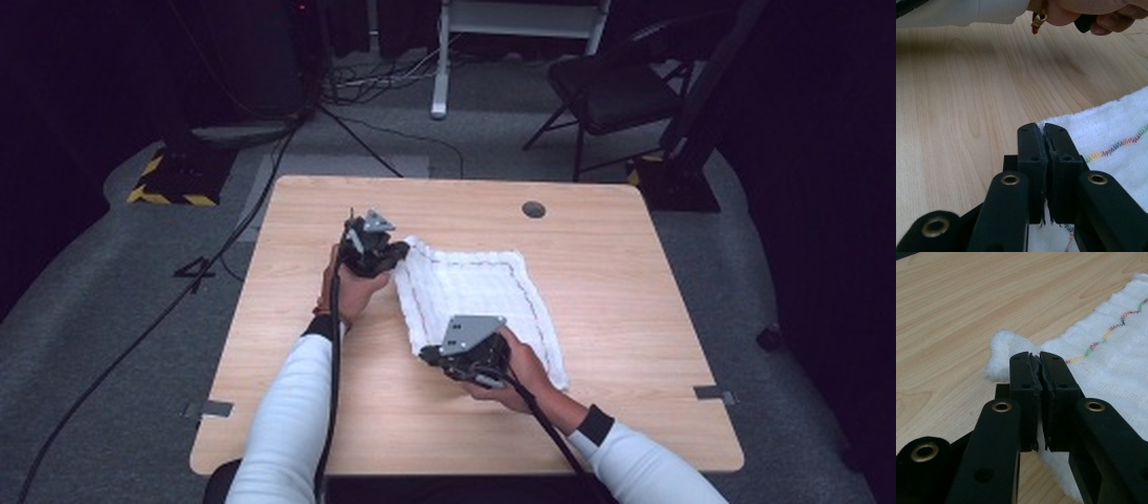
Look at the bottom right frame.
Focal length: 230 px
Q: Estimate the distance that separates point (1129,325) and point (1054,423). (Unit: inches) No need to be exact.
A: 7
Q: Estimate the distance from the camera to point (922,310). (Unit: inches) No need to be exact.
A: 9
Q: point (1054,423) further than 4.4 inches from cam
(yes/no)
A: No.
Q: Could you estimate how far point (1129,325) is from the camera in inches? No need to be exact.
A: 9
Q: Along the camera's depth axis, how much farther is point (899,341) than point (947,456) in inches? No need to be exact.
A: 5
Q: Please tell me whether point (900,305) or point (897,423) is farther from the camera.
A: point (900,305)
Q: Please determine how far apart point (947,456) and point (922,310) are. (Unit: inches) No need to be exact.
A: 8
